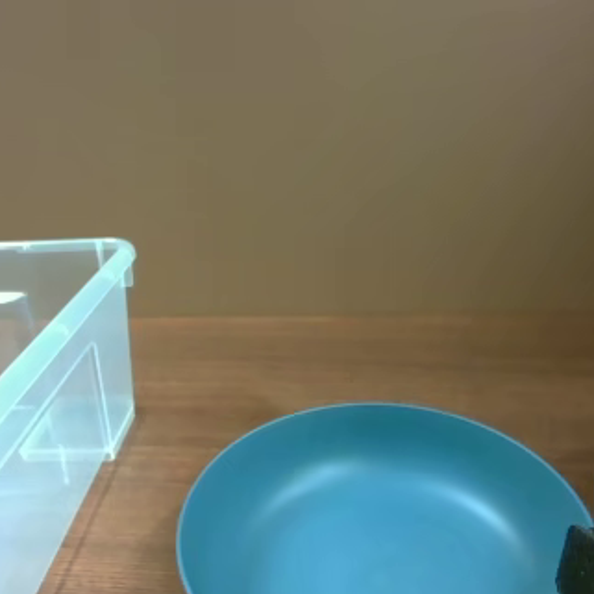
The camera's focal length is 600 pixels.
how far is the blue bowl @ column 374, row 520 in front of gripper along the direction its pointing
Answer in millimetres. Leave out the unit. 205
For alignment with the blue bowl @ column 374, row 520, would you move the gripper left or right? right
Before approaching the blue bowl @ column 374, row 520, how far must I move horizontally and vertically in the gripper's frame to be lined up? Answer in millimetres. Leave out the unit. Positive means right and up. 49, -178
